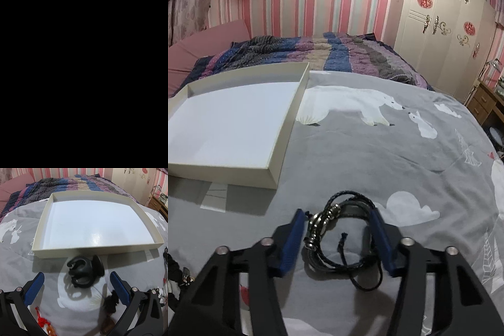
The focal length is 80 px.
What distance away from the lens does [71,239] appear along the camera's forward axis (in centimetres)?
16.3

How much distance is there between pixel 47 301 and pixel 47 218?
0.637 feet

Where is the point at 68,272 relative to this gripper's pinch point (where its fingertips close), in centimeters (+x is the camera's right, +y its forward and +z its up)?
(-1.4, 0.2, -0.2)

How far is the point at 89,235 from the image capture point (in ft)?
0.56

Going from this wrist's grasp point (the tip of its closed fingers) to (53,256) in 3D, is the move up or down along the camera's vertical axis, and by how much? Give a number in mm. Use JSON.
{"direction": "up", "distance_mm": 23}

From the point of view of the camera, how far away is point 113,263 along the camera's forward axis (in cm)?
14.5

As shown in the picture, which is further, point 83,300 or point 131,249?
point 131,249

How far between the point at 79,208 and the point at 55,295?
0.23 m

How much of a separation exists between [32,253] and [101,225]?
17.2 cm

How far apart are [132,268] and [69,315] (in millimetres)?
148

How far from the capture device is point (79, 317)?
0.10 meters

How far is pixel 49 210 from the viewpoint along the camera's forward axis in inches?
7.79

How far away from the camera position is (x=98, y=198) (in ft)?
0.83

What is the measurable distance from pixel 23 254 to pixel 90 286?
151 millimetres

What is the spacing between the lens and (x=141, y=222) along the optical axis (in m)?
0.22

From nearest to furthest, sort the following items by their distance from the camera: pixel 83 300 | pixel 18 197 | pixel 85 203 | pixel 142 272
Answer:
pixel 83 300
pixel 142 272
pixel 85 203
pixel 18 197

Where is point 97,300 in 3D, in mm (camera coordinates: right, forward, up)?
(24, 114, -79)

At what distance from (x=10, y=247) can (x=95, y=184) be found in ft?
4.67

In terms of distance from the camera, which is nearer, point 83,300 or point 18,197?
point 83,300

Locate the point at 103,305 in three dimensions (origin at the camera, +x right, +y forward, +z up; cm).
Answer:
(3.5, 11.0, -8.9)

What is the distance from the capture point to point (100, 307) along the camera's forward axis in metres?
0.11

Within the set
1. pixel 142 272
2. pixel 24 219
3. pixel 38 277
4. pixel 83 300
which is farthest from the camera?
pixel 24 219

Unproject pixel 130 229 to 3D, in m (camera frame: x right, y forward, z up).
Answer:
(0.136, 0.195, 0.063)

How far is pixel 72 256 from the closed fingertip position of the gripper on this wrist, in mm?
28

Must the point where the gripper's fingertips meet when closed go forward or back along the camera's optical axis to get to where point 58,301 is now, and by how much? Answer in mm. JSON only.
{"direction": "back", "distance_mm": 23}

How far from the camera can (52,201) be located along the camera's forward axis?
0.726 feet

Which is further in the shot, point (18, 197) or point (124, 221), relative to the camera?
point (18, 197)
